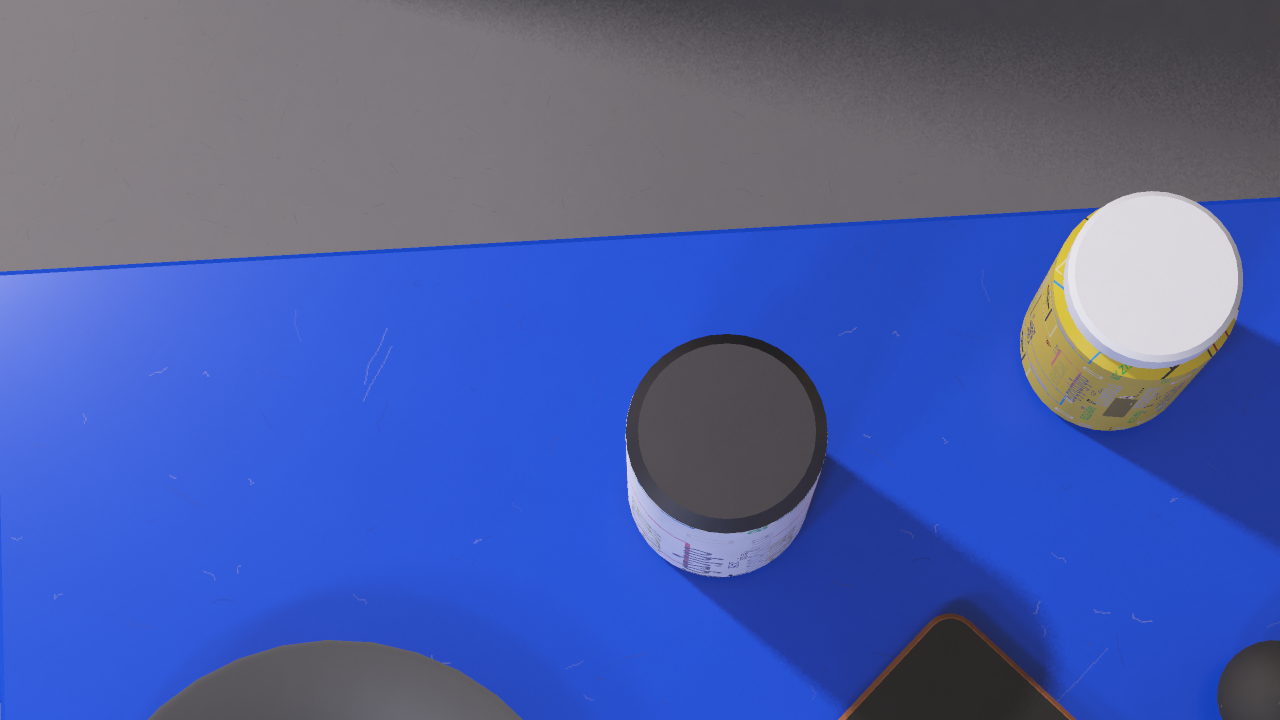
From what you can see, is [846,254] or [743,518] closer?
[743,518]

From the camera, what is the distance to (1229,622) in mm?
1160

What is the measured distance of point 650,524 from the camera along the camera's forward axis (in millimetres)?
1108

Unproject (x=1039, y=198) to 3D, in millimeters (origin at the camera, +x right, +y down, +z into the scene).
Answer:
(229, -92, 1847)

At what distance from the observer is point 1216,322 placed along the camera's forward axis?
3.460 feet

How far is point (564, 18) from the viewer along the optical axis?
1.868 metres

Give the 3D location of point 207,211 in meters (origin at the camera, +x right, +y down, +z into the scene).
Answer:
(-0.247, -0.085, 1.847)

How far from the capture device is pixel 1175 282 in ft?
3.469

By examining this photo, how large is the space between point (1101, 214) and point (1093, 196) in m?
0.794

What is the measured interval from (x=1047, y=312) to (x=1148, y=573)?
12.4 cm

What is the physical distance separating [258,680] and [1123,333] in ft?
1.074

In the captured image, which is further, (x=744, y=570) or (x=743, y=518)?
(x=744, y=570)

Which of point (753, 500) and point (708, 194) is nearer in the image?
point (753, 500)

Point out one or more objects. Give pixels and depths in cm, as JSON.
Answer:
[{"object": "can", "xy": [723, 453], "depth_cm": 104.9}]

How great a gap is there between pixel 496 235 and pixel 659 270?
2.182 feet

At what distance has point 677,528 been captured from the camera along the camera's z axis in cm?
106.7

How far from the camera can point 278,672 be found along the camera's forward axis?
113.8 centimetres

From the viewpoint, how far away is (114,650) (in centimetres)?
115.9
